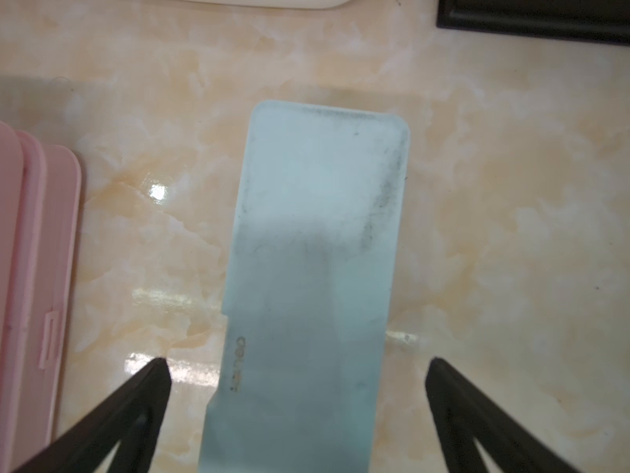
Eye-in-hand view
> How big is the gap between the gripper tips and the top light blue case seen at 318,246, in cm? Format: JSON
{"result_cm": 4}
